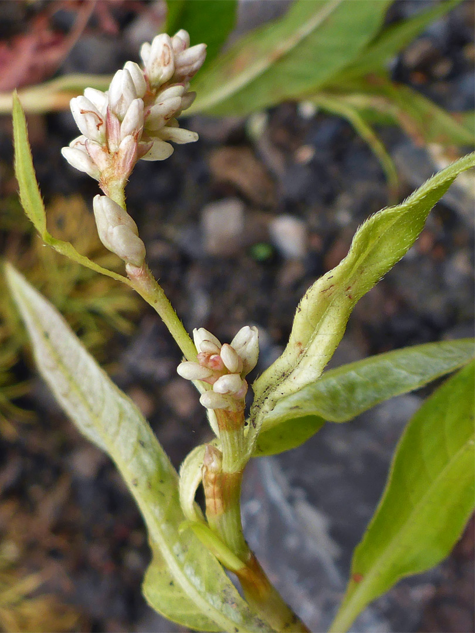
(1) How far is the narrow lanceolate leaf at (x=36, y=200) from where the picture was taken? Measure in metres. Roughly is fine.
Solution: Roughly 0.05 m.
